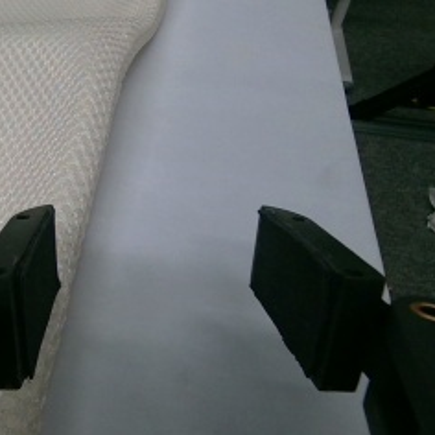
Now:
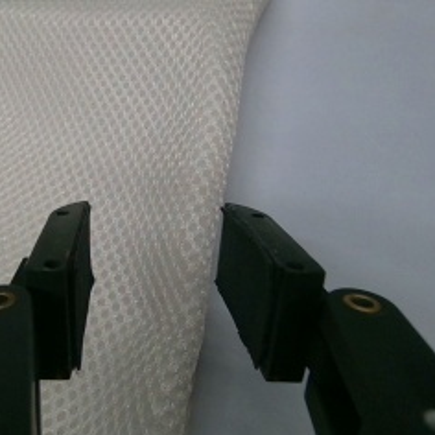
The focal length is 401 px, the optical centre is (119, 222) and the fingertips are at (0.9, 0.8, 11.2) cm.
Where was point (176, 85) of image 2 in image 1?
[53, 97]
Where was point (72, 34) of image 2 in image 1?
out of view
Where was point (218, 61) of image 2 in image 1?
[91, 75]
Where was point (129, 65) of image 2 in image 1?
[12, 81]
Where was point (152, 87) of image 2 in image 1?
[31, 99]
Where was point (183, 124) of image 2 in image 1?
[59, 129]
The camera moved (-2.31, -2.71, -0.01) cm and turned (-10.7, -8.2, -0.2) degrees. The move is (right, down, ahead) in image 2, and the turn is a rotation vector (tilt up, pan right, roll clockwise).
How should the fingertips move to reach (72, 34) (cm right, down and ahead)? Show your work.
In image 1: out of view, so can't triangulate
Depth by eye ≈ 18.1 cm
Right of the camera = (x - centre x) · depth / focal length = (72 - 119) · 18.1 / 401 = -2.1 cm
Down from the camera = (y - centre y) · depth / focal length = (34 - 222) · 18.1 / 401 = -8.5 cm
Offset = (right, down, depth) - fingertips = (-2.1, -8.5, 18.1) - (0.9, 0.8, 11.2) = (-3.0, -9.3, 6.9) cm
Would the fingertips close on that exact spot? no
